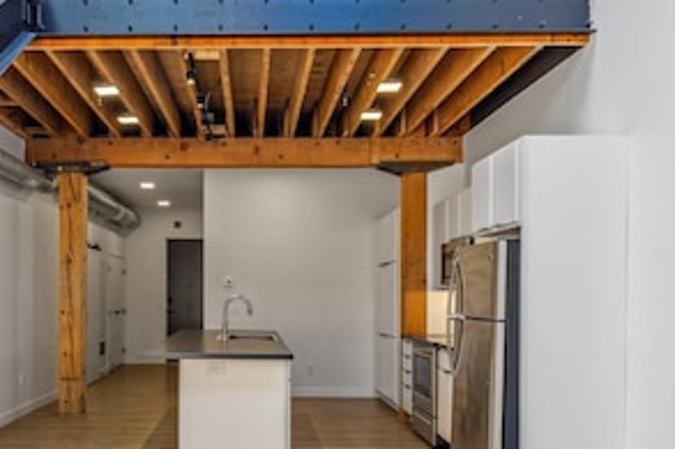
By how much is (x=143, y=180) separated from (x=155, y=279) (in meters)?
3.46

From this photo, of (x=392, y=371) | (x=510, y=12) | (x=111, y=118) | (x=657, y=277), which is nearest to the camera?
(x=657, y=277)

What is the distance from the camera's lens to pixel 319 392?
30.1 feet

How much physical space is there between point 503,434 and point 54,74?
4120 mm

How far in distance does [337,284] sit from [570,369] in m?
5.23

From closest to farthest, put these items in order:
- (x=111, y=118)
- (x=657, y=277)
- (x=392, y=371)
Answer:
(x=657, y=277) < (x=111, y=118) < (x=392, y=371)

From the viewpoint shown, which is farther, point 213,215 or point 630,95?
point 213,215

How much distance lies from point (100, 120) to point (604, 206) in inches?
182

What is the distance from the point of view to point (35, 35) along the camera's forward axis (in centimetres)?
454

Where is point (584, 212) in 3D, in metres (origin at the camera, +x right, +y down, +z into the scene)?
(1.38, -0.04, 4.50)

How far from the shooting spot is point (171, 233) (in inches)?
536

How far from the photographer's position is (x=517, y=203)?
4.57 metres

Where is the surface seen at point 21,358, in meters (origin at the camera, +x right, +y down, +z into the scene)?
(-3.19, 1.34, 6.99)

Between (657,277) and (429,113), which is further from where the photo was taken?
(429,113)

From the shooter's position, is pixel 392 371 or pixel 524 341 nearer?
pixel 524 341

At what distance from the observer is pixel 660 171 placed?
13.8ft

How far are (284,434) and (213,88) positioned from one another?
9.94 feet

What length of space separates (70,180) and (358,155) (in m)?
2.99

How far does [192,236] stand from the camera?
1372cm

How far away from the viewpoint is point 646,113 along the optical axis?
437 cm

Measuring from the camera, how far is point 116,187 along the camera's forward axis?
10.9m

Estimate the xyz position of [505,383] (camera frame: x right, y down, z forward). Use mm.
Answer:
(954, 934, 4370)

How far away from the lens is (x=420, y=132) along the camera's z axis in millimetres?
7647
